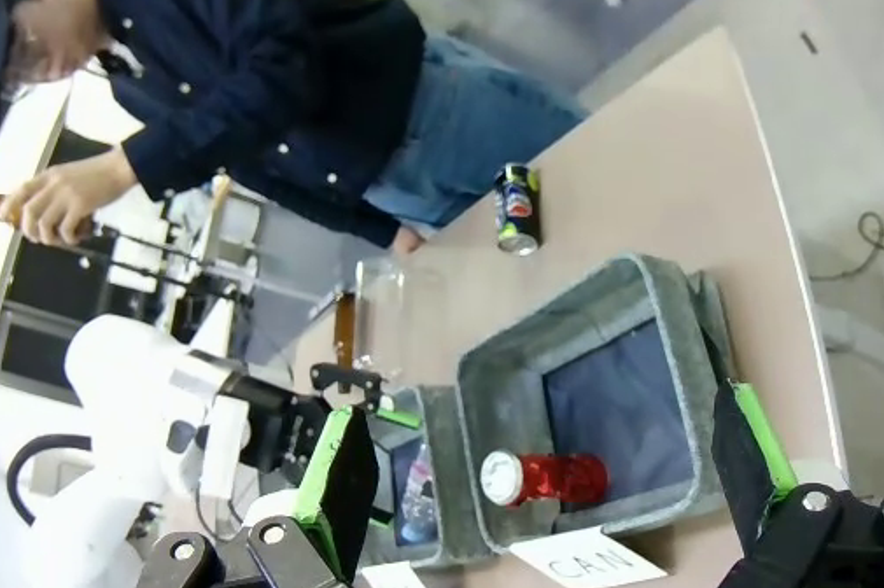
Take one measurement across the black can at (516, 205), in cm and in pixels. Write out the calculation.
Physical size ~ 12.1 cm
Edges: (515, 163), (519, 254)
Size in pixels = sqrt((519 - 515)**2 + (254 - 163)**2) = 91 px
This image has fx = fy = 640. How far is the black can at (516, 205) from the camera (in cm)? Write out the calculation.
Depth = focal length * physical size / size in pixels = 640 * 12.1 / 91 = 85.1 cm
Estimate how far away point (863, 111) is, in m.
1.38
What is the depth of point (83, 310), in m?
5.07
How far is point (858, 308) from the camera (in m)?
1.28
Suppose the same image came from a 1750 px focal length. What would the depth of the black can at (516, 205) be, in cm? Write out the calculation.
Depth = focal length * physical size / size in pixels = 1750 * 12.1 / 91 = 232.7 cm
